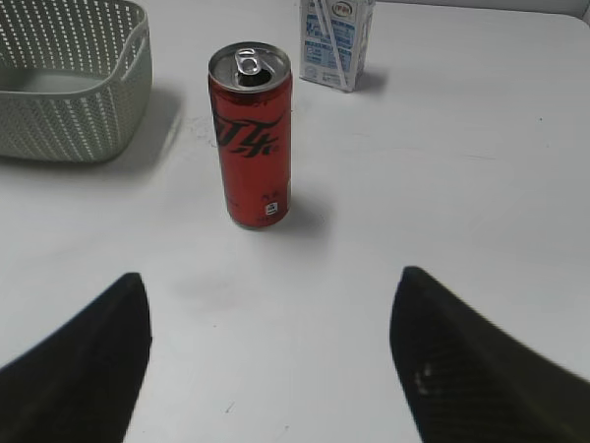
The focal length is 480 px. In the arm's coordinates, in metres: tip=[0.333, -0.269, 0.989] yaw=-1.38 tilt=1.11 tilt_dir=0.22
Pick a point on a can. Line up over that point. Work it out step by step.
Can: pixel (249, 137)
Spot straight below the gripper: below the picture
Error right in the picture ≈ -0.021 m
Error up in the picture ≈ 0.200 m
Picture right, in the arm's axes = (cos(yaw), sin(yaw)) = (cos(-1.38), sin(-1.38)) = (0.190, -0.982)
Picture up, in the arm's axes = (-sin(yaw), cos(yaw)) = (0.982, 0.190)
Move = error right × picture right + error up × picture up = -0.021 × (0.190, -0.982) + 0.200 × (0.982, 0.190) = (0.192, 0.059) m
Goal = tip + move = (0.333, -0.269) + (0.192, 0.059) = (0.525, -0.210) m
Length of the move = √(0.192² + 0.059²) = 0.201 m
Lined up already (within 0.02 m)? 0.201 ≥ 0.02, so no
